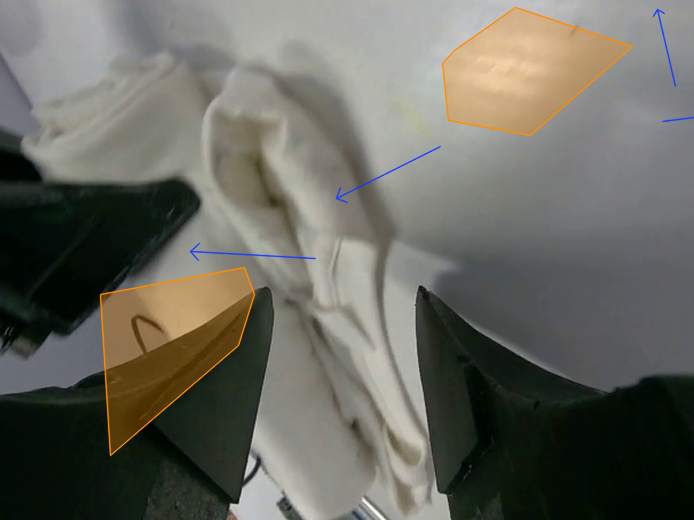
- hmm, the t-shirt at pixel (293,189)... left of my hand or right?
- Left
